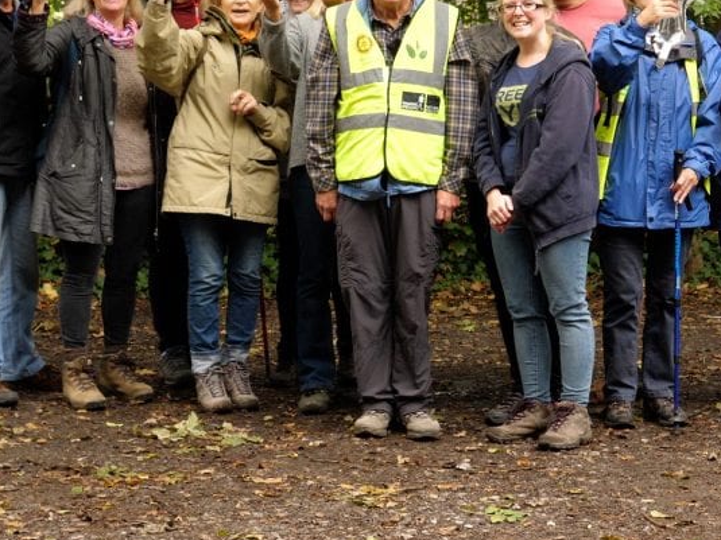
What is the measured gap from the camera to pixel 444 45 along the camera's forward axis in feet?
22.2

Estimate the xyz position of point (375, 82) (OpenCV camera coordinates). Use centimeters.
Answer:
(6, -77, 674)

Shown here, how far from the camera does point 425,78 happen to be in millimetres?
6727

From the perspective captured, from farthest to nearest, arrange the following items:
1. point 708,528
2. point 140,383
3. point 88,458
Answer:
point 140,383, point 88,458, point 708,528

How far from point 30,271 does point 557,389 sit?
251 cm

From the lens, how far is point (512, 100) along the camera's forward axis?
6.69 metres

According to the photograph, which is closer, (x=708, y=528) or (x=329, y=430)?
(x=708, y=528)

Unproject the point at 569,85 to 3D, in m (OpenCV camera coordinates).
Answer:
(0.84, -0.74, 6.51)

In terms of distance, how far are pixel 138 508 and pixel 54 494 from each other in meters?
0.38

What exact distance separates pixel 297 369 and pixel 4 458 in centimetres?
179

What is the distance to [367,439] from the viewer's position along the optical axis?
271 inches

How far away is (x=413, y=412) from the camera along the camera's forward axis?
694 cm

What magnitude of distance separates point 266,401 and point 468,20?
7.30 m

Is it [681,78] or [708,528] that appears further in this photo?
[681,78]

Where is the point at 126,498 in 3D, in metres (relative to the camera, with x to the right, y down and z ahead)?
(-0.85, 0.83, 6.00)

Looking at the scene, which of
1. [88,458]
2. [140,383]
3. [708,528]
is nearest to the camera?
[708,528]

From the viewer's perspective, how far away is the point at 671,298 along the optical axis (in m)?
7.03

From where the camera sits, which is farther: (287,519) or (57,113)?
(57,113)

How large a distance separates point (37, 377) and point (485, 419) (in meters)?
2.22

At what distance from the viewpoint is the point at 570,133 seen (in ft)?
21.4

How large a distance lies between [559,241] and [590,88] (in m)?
0.64

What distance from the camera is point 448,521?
5.67m

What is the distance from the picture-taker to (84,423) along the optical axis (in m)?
7.21
